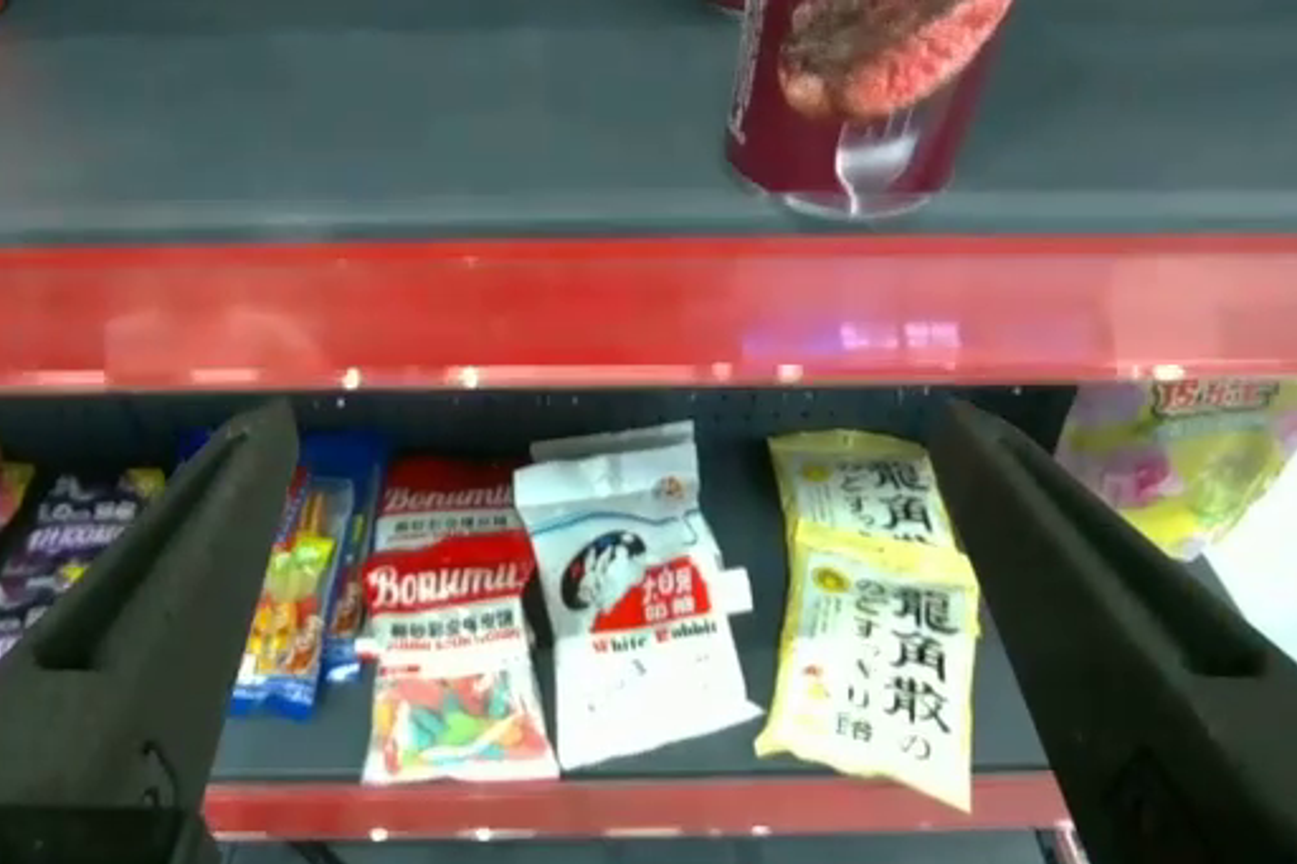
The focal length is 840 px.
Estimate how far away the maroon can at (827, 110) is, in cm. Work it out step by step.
Real size ≈ 6.0 cm
Endpoints: (733, 110), (974, 110)
Size in the image = 974 − 733 = 241 px
Distance = focal length × real size / size in the image = 840 × 6.0 / 241 = 20.9 cm
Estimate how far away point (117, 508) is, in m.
0.67
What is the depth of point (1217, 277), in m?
0.23
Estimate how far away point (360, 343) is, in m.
0.23
